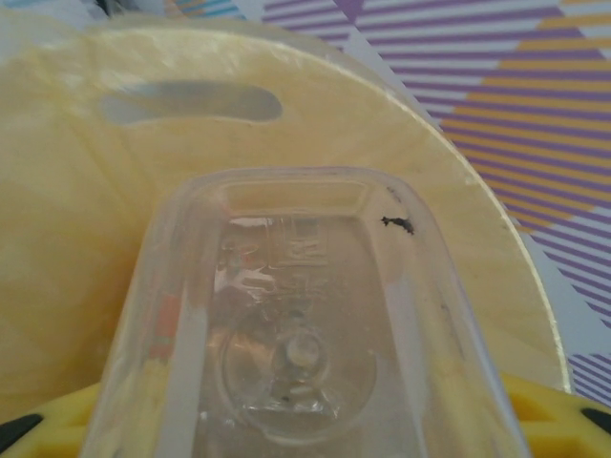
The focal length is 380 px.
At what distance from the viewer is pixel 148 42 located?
0.147 meters

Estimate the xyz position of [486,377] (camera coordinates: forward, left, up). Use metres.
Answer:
(0.068, -0.034, -0.027)

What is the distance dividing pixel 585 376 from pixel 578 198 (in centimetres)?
13.8

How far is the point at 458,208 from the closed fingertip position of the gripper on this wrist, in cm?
12.4

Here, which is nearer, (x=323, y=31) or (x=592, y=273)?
(x=592, y=273)

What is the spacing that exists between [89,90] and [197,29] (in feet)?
0.171

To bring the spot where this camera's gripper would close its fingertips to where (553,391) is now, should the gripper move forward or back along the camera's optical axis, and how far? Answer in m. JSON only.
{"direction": "back", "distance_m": 0.025}

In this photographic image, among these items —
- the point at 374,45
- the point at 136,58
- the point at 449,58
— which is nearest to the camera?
the point at 136,58

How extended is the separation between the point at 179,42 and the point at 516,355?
19.9 centimetres

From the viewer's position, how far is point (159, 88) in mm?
169

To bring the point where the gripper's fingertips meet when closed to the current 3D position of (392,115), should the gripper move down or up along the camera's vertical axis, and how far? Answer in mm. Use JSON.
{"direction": "up", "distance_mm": 88}

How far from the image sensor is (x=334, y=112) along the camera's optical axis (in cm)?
18.4

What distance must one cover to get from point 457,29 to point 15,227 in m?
0.245

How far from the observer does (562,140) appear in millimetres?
186

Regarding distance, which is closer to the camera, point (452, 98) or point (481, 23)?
point (481, 23)

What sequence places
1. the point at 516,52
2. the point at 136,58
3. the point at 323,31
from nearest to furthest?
the point at 136,58
the point at 516,52
the point at 323,31

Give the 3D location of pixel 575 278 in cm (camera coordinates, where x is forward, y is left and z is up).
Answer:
(22.1, -16.3, -2.8)

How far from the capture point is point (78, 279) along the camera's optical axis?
0.241 metres

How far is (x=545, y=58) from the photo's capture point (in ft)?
0.569

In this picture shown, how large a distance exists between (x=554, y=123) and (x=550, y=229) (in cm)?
6.5

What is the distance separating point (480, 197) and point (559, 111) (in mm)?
63

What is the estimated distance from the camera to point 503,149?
21.4 cm

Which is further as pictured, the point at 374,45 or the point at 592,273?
the point at 374,45

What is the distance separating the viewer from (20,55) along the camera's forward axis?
0.128 meters

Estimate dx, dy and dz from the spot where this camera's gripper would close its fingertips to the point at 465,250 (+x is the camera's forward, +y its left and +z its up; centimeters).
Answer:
(9.6, -8.2, 2.5)

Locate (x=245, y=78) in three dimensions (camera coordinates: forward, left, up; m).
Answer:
(0.172, 0.025, 0.070)

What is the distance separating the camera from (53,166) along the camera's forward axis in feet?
0.573
